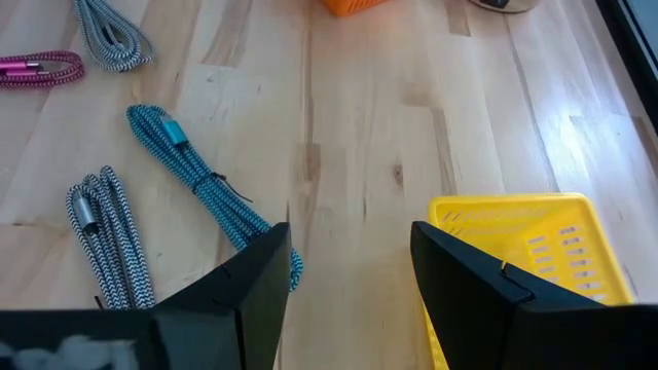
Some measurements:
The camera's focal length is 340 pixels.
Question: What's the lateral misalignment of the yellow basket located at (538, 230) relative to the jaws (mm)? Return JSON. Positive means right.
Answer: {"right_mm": 139}

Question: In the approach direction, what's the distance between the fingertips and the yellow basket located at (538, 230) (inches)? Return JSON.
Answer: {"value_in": 4.5}

